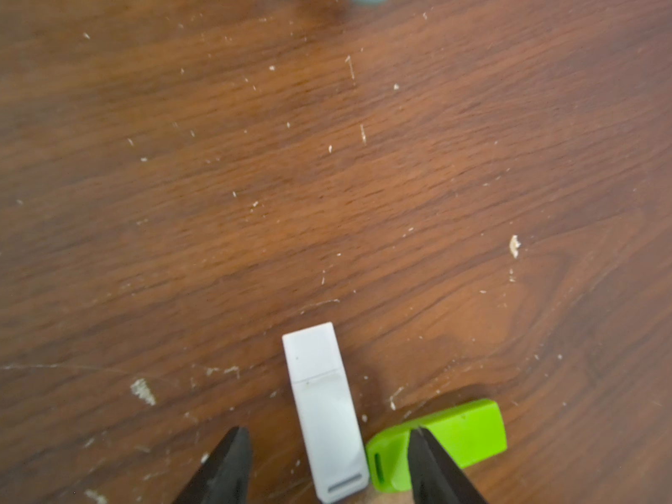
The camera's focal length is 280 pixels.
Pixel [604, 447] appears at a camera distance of 13.3 cm.
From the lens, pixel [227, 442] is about 8.0 cm away.
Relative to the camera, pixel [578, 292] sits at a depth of 14.6 cm.
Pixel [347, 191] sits 12.2 cm from the camera.
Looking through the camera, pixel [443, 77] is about 14.8 cm away.
